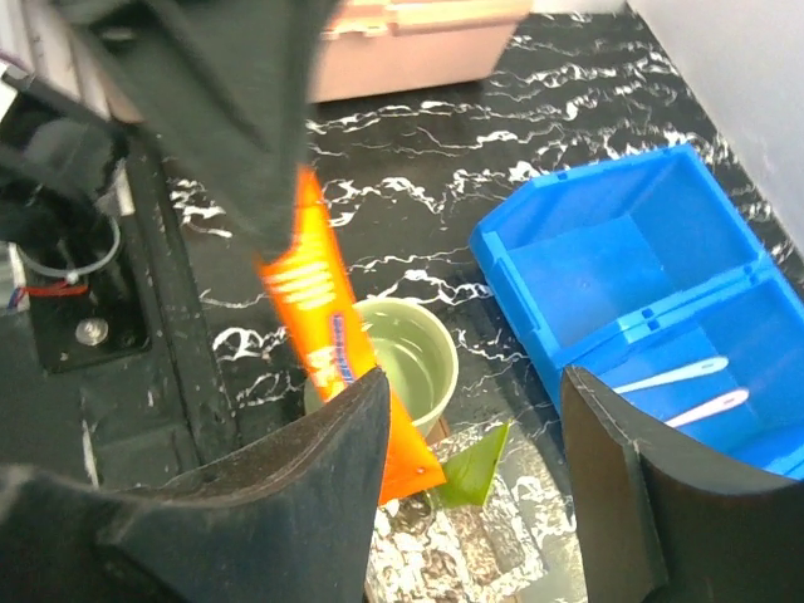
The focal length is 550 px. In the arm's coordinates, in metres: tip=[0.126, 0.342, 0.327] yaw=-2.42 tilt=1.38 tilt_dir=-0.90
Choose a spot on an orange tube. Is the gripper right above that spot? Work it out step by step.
Orange tube: pixel (307, 279)
Spot straight below the gripper: (405, 445)
Gap right in the image ~ -0.044 m
Gap up in the image ~ 0.040 m
Image right, in the arm's axes = (cos(yaw), sin(yaw)) = (cos(-2.42), sin(-2.42)) = (-0.751, -0.661)
Image up, in the arm's axes = (-sin(yaw), cos(yaw)) = (0.661, -0.751)
Move = gap right * image right + gap up * image up = -0.044 * (-0.751, -0.661) + 0.040 * (0.661, -0.751) = (0.059, -0.001) m
New position = tip + move = (0.126, 0.342) + (0.059, -0.001) = (0.185, 0.341) m
Length of the move = sqrt(0.059**2 + (-0.001)**2) = 0.059 m
Lined up (within 0.02 m)? 0.059 >= 0.02, so no
